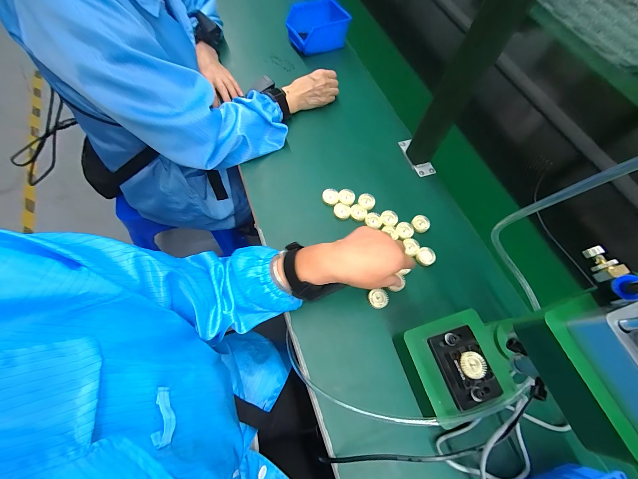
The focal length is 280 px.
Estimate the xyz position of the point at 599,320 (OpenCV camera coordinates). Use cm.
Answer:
(17.6, 5.1, 17.3)

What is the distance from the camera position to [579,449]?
1.258ft

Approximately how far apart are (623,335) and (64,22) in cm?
61.2

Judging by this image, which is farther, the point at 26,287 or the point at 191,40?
the point at 191,40

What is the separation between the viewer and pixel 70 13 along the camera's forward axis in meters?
0.33

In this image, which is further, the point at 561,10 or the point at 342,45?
the point at 561,10

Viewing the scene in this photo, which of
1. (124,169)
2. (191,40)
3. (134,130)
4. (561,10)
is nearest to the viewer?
(134,130)

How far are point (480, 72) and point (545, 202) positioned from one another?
0.29 m

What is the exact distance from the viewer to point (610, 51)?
0.81m

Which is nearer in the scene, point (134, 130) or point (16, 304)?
point (16, 304)

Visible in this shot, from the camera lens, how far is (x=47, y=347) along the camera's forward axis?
169mm

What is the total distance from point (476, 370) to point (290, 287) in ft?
0.87

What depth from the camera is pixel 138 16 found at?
14.92 inches

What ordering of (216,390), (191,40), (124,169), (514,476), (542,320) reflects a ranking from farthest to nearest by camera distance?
1. (124,169)
2. (191,40)
3. (514,476)
4. (216,390)
5. (542,320)

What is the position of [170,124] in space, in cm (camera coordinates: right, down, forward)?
(-23.7, -18.3, 44.2)

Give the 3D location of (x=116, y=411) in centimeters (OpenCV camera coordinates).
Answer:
(-14.4, 12.2, 19.7)

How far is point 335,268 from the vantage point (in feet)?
1.12

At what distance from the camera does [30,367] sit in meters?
0.16

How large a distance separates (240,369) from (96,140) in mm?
531

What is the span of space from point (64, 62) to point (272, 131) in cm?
30.5

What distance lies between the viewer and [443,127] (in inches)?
20.76

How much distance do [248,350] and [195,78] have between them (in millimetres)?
502

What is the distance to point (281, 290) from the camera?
37.0 cm
